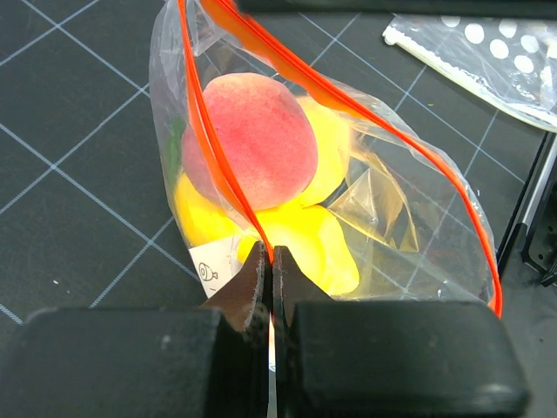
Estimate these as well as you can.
**Question:** Pixel (432,247) to pixel (74,112), how far? In mm, please. Digits only.
**Answer:** 372

**Question:** how far away is pixel (404,91) from pixel (79,170)
In mm, please. Digits only.
**Answer:** 360

**Question:** Which one is closer up, pixel (79,170) or pixel (283,297)?
**Answer:** pixel (283,297)

**Question:** Depth estimate for pixel (531,55), please. In mm, please. Digits only.
**Answer:** 472

**Question:** I'd like to know the distance between pixel (242,64) and pixel (531,55). In mm, please. Digits only.
**Answer:** 409

